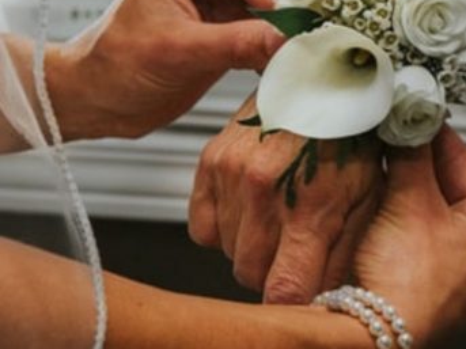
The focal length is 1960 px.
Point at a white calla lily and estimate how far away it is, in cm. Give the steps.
Position in the image: (326, 84)
Edge pixels: (257, 99), (393, 71)
Size in pixels = sqrt((393 - 257)**2 + (99 - 71)**2) = 139 px
Physical size ~ 6.7 cm
Distance from the camera = focal length * physical size / size in pixels = 1960 * 6.7 / 139 = 94.5 cm
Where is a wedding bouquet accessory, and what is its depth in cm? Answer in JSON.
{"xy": [364, 41], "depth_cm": 94.3}
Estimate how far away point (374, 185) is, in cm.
99.3
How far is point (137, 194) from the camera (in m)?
1.40
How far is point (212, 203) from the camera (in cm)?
102.2
